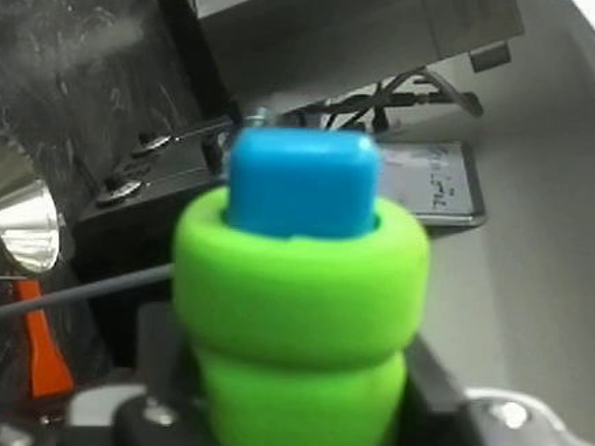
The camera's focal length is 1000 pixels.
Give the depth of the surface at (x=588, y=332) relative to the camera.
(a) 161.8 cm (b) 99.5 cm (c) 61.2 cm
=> b
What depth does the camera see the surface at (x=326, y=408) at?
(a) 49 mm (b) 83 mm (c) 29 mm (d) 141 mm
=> d
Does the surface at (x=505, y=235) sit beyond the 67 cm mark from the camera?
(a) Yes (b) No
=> a
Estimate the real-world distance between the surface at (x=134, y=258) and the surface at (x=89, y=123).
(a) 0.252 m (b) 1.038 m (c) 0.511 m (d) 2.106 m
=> a
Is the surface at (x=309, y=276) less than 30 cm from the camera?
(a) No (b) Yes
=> b
